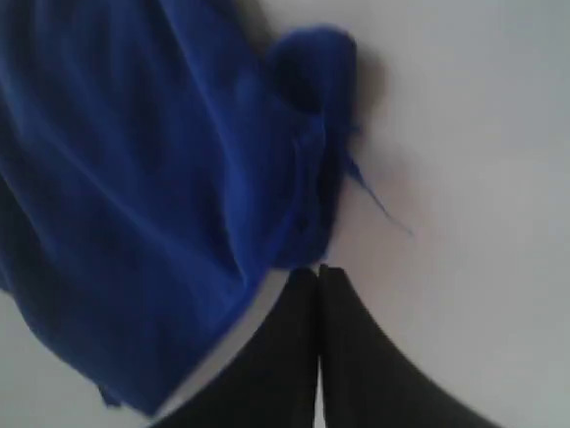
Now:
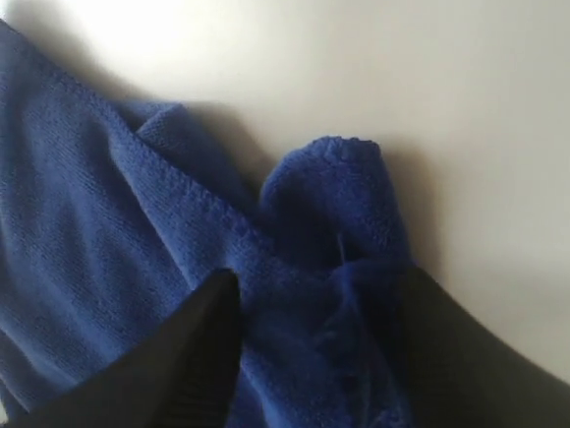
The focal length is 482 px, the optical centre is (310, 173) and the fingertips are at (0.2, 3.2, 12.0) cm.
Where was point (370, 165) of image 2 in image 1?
[347, 57]
